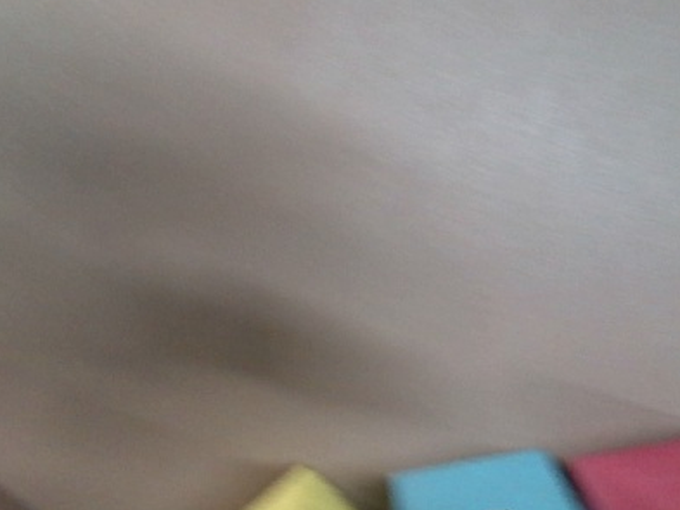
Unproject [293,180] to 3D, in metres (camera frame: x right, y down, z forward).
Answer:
(-0.016, -0.026, 0.236)

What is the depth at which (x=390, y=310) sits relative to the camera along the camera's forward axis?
245 millimetres

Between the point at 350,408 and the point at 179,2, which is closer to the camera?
the point at 179,2

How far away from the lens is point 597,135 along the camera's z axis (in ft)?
0.76

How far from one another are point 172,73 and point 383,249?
95 millimetres

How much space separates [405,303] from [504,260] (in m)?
0.04

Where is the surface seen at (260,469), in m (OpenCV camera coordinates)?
(-0.031, 0.084, 0.258)

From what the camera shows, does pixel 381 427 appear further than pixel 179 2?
Yes

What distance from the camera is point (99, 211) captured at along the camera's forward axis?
23.8cm

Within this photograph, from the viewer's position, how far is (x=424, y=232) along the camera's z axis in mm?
239

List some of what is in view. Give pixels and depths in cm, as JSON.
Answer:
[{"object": "light blue cube", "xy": [468, 495], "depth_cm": 23.5}]

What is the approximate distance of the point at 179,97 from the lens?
230 mm

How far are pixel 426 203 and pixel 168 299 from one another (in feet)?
0.33

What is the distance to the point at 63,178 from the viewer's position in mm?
236

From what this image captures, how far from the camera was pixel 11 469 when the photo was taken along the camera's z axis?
259 millimetres

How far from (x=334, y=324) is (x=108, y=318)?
84 mm

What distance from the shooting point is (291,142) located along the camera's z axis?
0.765ft
